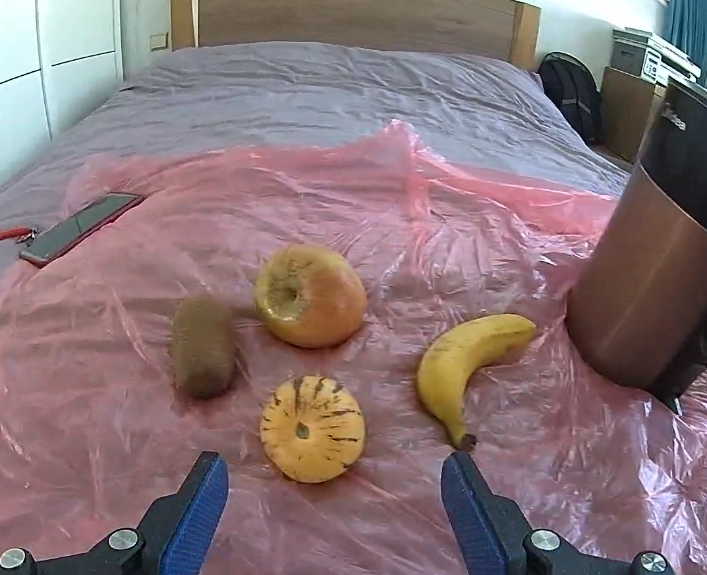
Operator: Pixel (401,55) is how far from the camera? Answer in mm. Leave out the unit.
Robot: 1251
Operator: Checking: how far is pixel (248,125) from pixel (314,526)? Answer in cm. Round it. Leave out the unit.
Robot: 64
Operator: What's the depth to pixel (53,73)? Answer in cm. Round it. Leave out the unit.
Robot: 92
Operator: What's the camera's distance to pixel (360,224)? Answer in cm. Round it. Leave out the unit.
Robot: 38
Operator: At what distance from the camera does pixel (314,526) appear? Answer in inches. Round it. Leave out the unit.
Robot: 7
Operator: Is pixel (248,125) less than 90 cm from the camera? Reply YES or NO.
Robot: YES
